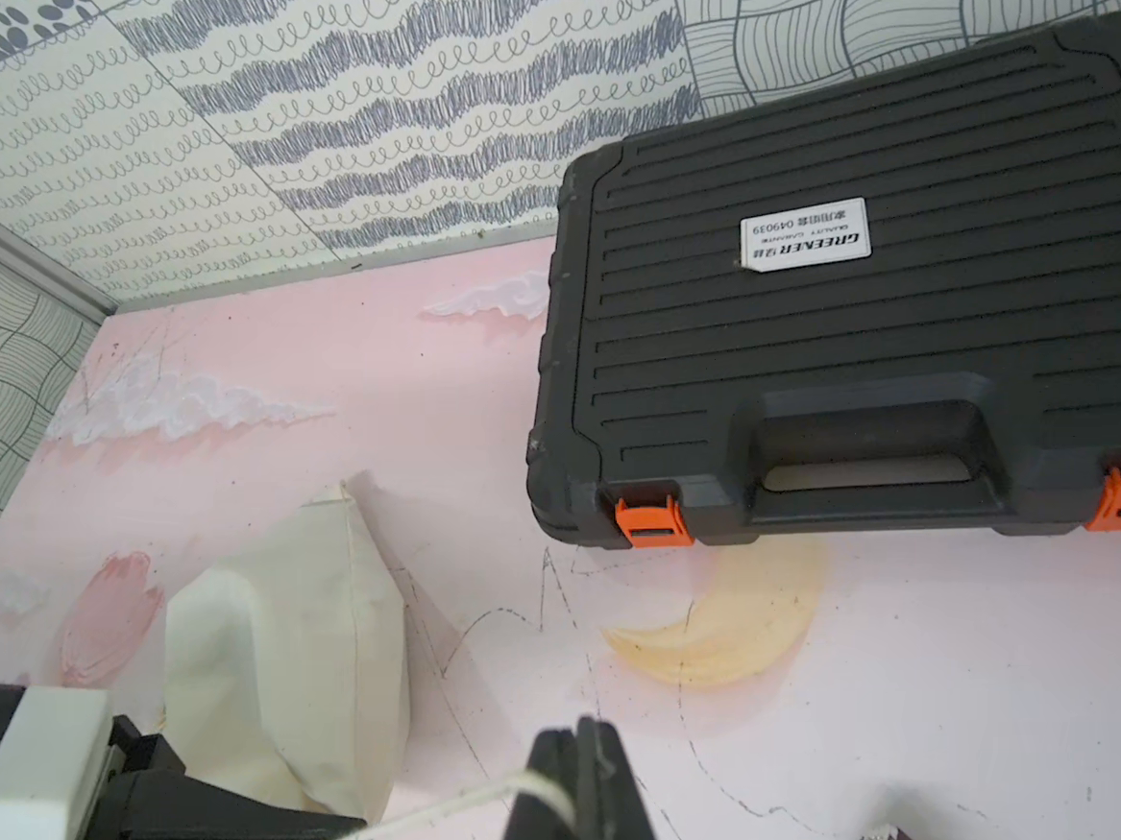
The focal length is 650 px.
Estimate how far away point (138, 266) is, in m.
0.770
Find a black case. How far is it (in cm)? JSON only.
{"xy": [1068, 324], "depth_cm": 30.0}
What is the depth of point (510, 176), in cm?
57.0
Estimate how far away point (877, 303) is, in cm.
34.2
